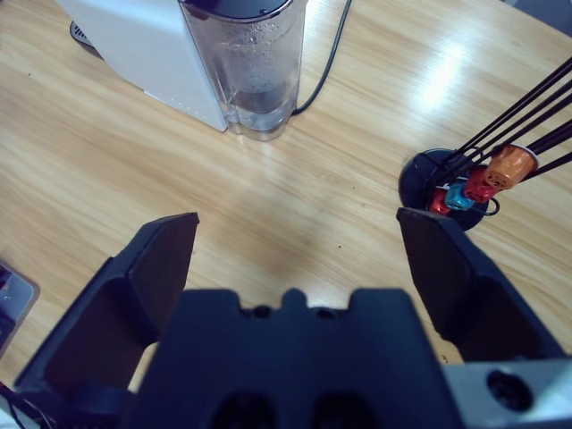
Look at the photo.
Which is the more faraway one, the surface at (106, 280) or the surface at (238, 157)?
A) the surface at (238, 157)
B) the surface at (106, 280)
A

For the surface at (121, 174) and the surface at (131, 270), how much farther from the camera is the first?
A) 0.259 meters
B) 0.128 meters
A

please estimate depth for the surface at (198, 197)
A) 0.328 meters
B) 0.605 meters
C) 1.114 meters
D) 2.054 meters
A

Give me the range from the camera to the surface at (189, 164).
A) 0.187 meters
B) 0.336 meters
B

Length of the straight line joining the surface at (121, 174) and the surface at (131, 270)?
A) 0.056 meters
B) 0.180 meters
C) 0.320 meters
D) 0.101 meters
C

Please tell me the depth of the surface at (6, 133) as seen from the camera.
A) 0.338 meters
B) 1.505 meters
C) 0.160 meters
D) 0.713 meters
A

